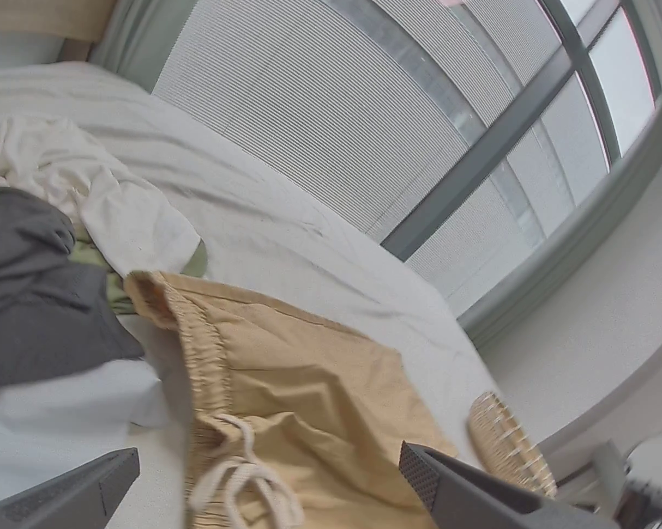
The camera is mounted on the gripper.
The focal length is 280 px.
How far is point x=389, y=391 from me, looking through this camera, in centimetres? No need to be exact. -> Roughly 40 cm.
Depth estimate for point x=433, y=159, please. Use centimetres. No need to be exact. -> 138 cm or so.
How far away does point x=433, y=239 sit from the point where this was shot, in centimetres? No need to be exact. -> Point x=433, y=239 sits about 150 cm away.
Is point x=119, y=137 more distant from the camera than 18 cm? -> yes
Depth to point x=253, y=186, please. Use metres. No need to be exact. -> Maybe 0.69 m.
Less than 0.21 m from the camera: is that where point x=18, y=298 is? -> yes
